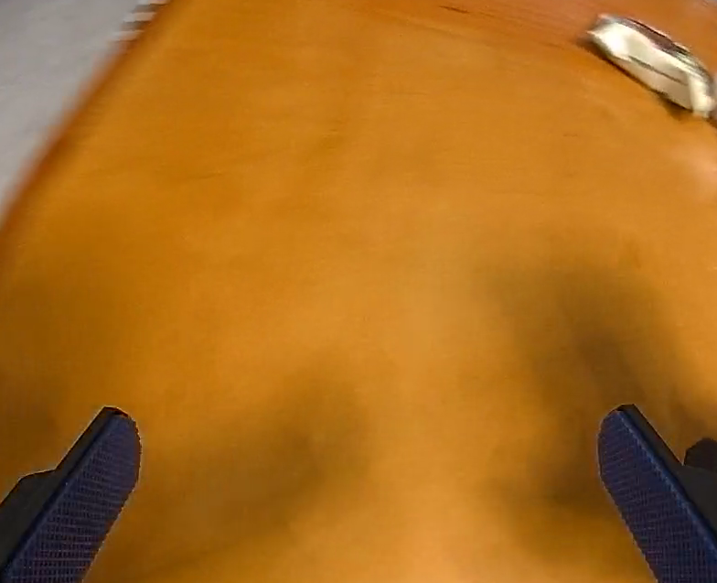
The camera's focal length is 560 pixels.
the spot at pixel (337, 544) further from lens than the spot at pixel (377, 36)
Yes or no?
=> No.
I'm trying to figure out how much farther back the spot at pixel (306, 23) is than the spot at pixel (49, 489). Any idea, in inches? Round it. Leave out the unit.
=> 8
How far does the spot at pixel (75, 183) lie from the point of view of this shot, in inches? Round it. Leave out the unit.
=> 8
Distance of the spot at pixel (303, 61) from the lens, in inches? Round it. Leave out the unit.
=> 10
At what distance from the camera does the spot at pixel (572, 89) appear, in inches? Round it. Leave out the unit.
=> 12
